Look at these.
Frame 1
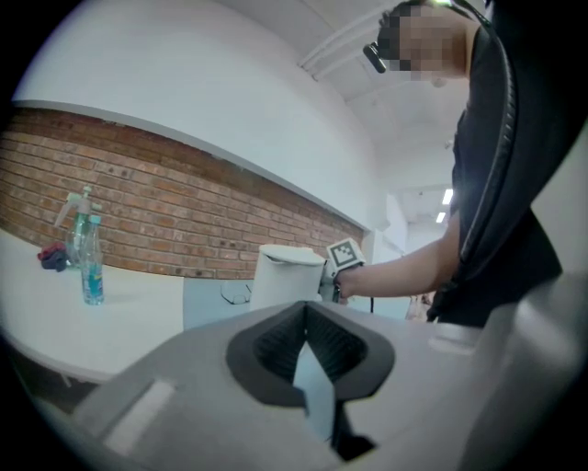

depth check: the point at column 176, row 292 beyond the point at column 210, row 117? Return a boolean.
false

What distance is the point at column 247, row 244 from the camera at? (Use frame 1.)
84 centimetres

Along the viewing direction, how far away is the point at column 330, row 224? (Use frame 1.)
146 centimetres

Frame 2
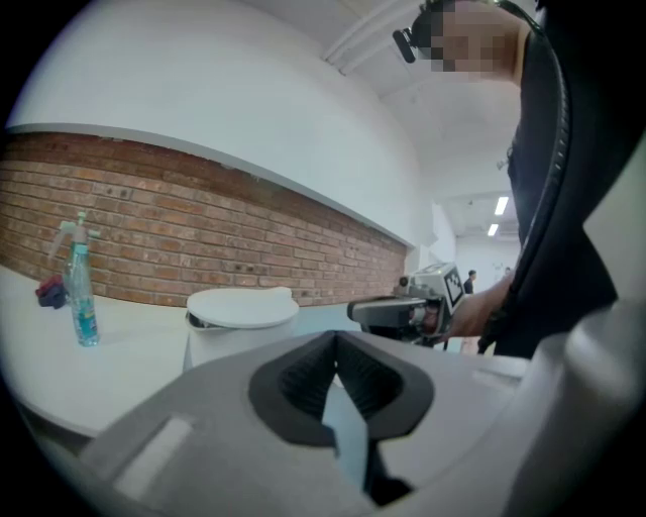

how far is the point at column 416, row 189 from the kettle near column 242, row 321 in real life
243 centimetres

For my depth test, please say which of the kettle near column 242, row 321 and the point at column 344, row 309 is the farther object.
the point at column 344, row 309

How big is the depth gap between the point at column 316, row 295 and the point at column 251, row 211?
27 centimetres

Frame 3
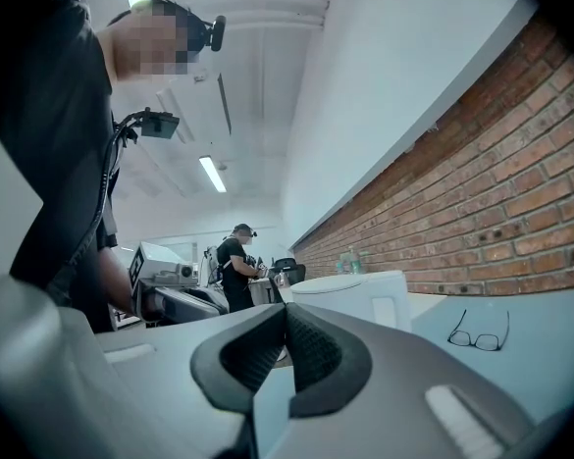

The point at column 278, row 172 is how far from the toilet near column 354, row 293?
356 centimetres

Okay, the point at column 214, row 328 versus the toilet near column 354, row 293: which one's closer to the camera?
the point at column 214, row 328

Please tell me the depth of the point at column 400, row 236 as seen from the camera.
69 centimetres

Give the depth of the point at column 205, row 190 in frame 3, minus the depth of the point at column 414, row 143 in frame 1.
226 centimetres

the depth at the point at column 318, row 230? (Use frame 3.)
197 centimetres

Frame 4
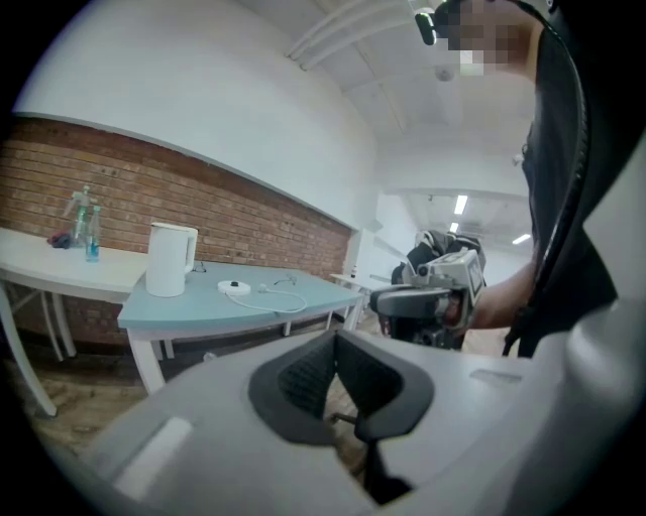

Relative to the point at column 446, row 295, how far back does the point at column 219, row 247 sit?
84 centimetres

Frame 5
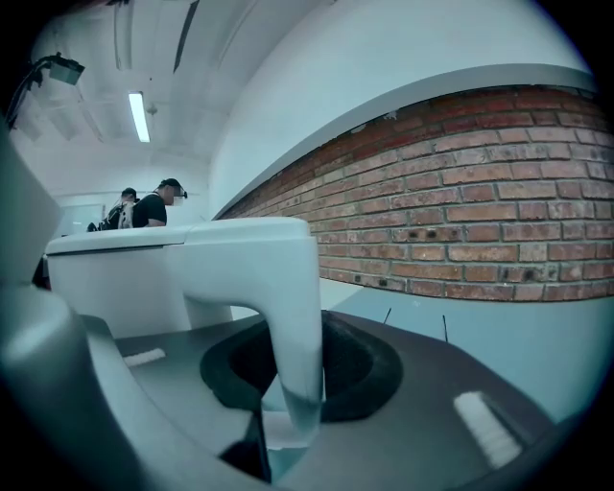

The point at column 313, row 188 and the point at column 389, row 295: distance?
62 centimetres

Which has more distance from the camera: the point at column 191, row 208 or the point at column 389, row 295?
the point at column 191, row 208

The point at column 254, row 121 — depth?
105 centimetres

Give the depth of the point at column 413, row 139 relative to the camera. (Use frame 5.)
38 centimetres

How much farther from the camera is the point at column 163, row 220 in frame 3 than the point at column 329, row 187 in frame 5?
308 centimetres

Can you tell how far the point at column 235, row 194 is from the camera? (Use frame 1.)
79 centimetres

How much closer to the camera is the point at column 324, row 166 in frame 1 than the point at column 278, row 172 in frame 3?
224 centimetres

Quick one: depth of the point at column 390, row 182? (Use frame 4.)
206 centimetres

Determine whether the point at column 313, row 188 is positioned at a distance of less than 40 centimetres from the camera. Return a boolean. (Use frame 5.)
false

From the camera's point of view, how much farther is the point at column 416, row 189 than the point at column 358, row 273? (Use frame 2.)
60 centimetres

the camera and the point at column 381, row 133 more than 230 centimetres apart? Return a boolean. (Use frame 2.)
false

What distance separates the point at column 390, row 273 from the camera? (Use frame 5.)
47 centimetres

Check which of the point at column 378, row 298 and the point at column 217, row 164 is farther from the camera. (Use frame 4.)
the point at column 217, row 164

